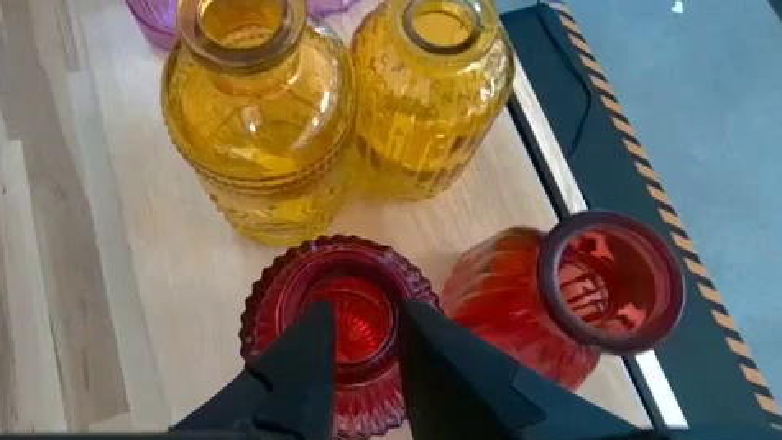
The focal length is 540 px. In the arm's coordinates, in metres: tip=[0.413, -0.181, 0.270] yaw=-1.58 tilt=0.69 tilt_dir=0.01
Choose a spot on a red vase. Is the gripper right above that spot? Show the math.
Red vase: pixel (565, 294)
Where the gripper would land: (343, 387)
Gap right in the image ≈ 0.052 m
Gap up in the image ≈ 0.011 m
Image right, in the arm's axes = (cos(yaw), sin(yaw)) = (cos(-1.58), sin(-1.58)) = (-0.009, -1.000)
Image up, in the arm's axes = (-sin(yaw), cos(yaw)) = (1.000, -0.009)
Move = gap right × image right + gap up × image up = 0.052 × (-0.009, -1.000) + 0.011 × (1.000, -0.009) = (0.011, -0.052) m
New position = tip + move = (0.413, -0.181) + (0.011, -0.052) = (0.424, -0.233) m
Distance to move = √(0.011² + (-0.052)²) = 0.053 m
Lined up (within 0.02 m)? 0.053 ≥ 0.02, so no
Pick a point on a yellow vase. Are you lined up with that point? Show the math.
Yellow vase: pixel (258, 82)
Where the gripper would land: (343, 387)
Gap right in the image ≈ -0.029 m
Gap up in the image ≈ 0.067 m
Image right, in the arm's axes = (cos(yaw), sin(yaw)) = (cos(-1.58), sin(-1.58)) = (-0.009, -1.000)
Image up, in the arm's axes = (-sin(yaw), cos(yaw)) = (1.000, -0.009)
Move = gap right × image right + gap up × image up = -0.029 × (-0.009, -1.000) + 0.067 × (1.000, -0.009) = (0.067, 0.028) m
New position = tip + move = (0.413, -0.181) + (0.067, 0.028) = (0.480, -0.153) m
Distance to move = √(0.067² + 0.028²) = 0.073 m
Lined up (within 0.02 m)? 0.073 ≥ 0.02, so no
